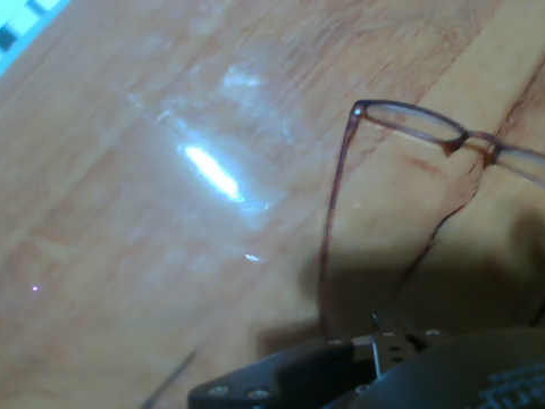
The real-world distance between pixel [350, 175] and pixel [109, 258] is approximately 131 millimetres.
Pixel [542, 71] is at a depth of 270 millimetres.
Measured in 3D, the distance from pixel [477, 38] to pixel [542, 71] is 40 millimetres.
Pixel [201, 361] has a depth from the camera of 269 millimetres.
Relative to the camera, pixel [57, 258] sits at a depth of 268 millimetres.
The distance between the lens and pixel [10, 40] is 268 millimetres.
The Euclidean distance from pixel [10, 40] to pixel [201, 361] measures 189 millimetres.
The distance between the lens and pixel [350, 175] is 269 millimetres.
